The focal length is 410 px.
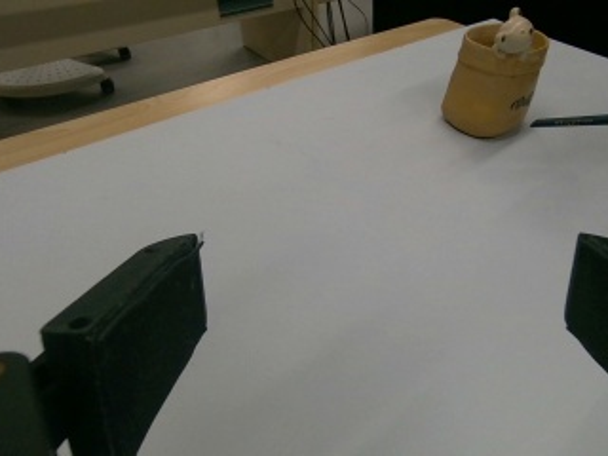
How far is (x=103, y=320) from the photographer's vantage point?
0.213 feet

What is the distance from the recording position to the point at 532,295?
238mm

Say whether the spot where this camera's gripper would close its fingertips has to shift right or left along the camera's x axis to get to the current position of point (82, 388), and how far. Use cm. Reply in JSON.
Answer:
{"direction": "left", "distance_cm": 5.3}

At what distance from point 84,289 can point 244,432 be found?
13.6cm

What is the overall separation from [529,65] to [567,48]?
0.924 ft

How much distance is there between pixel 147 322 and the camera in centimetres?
7.5

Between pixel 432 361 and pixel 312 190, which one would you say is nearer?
pixel 432 361

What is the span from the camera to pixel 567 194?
11.97 inches

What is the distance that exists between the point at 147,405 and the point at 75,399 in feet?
0.04

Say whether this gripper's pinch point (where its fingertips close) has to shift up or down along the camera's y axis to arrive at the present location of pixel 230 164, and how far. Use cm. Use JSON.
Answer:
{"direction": "up", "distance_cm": 6.0}

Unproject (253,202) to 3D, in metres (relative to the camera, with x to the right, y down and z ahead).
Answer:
(-0.036, -0.019, 0.311)

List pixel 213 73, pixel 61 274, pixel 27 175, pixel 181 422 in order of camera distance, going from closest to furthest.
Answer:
1. pixel 181 422
2. pixel 61 274
3. pixel 27 175
4. pixel 213 73

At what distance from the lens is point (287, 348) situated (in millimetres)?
223

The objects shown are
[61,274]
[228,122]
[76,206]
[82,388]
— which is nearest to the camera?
[82,388]

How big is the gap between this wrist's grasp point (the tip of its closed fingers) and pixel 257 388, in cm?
12.8

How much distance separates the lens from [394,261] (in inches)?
10.38

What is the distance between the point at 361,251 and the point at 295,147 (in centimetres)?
13.3

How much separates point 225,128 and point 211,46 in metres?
1.93

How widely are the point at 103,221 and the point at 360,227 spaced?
0.590ft

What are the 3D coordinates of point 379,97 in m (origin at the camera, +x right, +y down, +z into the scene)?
(0.079, -0.136, 0.425)

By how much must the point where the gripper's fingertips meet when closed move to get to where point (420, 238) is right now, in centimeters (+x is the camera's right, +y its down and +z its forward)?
(6.0, 0.0, 16.5)

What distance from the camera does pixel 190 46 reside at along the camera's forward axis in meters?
2.10

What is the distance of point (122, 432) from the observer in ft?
0.22

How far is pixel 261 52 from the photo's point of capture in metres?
1.99

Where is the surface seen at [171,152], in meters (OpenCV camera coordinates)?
(-0.111, -0.064, 0.362)

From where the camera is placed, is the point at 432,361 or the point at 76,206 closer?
the point at 432,361
